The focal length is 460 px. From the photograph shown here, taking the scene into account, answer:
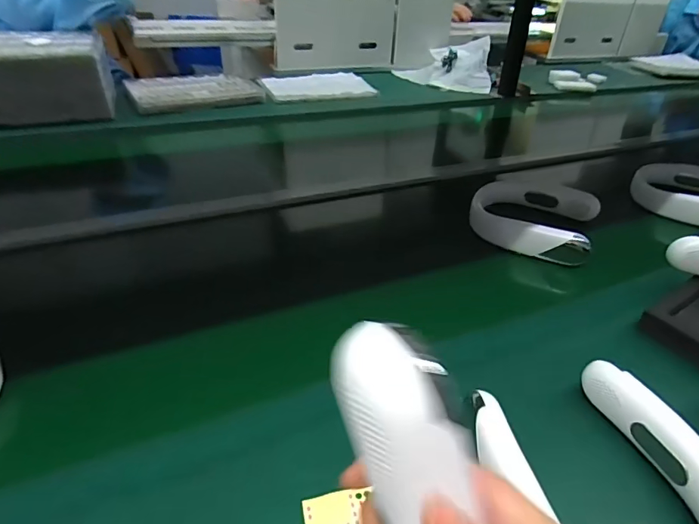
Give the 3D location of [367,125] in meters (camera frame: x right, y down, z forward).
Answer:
(0.072, -0.506, 1.693)

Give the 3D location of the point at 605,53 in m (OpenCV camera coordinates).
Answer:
(1.169, -0.951, 1.997)

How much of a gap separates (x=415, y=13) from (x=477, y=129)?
130.3 centimetres

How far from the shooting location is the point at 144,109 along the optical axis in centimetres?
117.3

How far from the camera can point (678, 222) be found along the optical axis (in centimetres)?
79.8

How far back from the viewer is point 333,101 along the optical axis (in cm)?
136.2

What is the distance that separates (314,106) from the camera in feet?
4.44

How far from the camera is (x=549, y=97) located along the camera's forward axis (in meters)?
1.63

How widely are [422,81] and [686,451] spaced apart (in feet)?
4.76

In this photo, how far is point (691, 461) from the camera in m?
0.35

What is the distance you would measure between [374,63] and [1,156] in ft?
3.71

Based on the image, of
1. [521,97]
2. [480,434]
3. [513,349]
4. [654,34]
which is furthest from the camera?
[654,34]

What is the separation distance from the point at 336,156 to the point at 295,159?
6.21 inches

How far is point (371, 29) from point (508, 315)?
129.9 centimetres

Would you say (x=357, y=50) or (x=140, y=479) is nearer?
(x=140, y=479)

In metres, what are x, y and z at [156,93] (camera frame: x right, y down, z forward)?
(-0.509, -0.450, 1.255)

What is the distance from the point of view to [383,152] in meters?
1.76

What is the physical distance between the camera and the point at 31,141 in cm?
109.3

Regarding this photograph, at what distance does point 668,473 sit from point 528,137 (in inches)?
86.45

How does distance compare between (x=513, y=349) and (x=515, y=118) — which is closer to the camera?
(x=513, y=349)

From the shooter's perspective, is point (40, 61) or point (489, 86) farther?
point (489, 86)

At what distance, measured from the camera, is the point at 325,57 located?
156.7cm

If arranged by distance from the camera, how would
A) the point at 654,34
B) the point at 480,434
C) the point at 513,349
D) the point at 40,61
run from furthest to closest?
1. the point at 654,34
2. the point at 40,61
3. the point at 513,349
4. the point at 480,434
